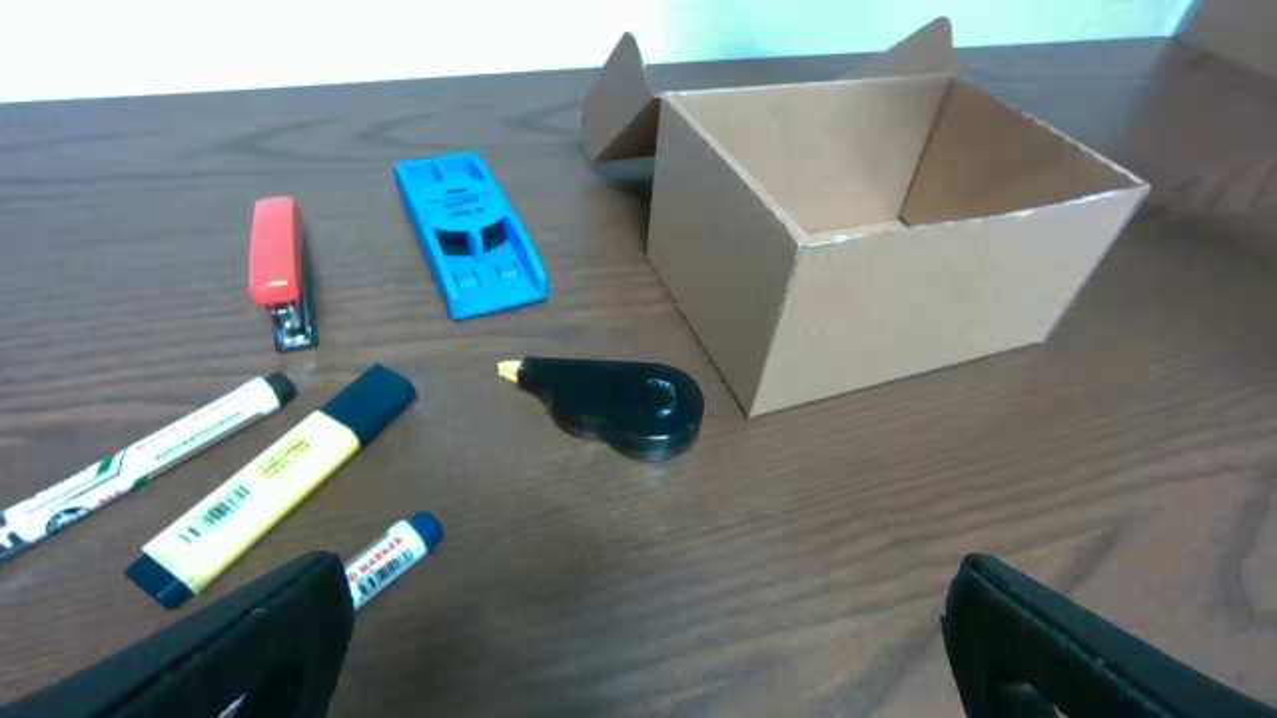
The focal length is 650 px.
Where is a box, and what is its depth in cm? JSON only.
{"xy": [964, 230], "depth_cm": 26.8}
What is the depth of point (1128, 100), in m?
0.66
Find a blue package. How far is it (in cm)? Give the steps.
Pixel: (471, 236)
Opposite edges: (423, 251), (513, 213)
Apparent size = √((513 - 423)² + (251 - 213)²) = 98 px
Real size ≈ 5.5 cm
Depth = focal length × real size / apparent size = 650 × 5.5 / 98 = 36.5 cm
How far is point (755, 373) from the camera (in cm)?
29.0
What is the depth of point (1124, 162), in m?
0.55
